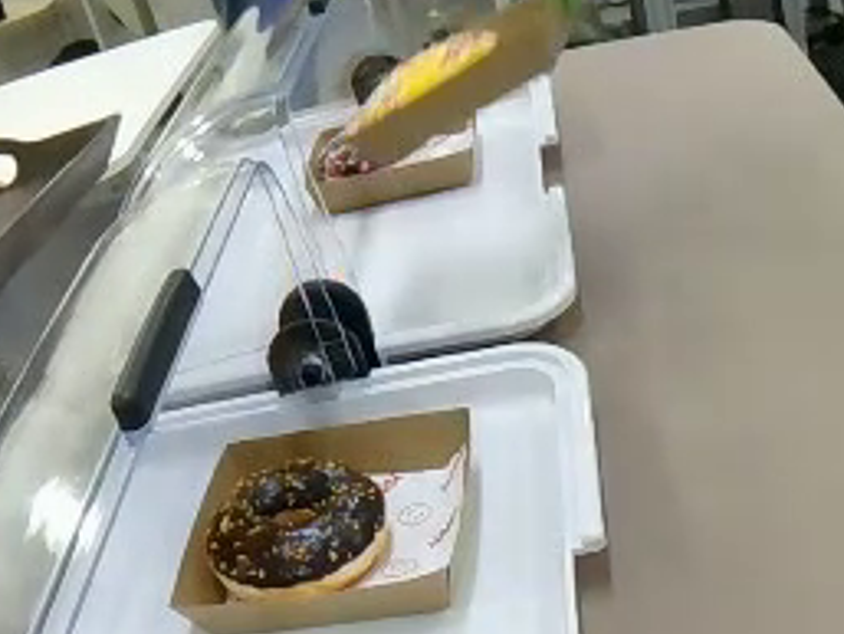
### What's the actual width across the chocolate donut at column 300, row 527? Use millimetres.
91 millimetres

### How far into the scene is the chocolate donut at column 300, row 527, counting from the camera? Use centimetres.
58.8 centimetres

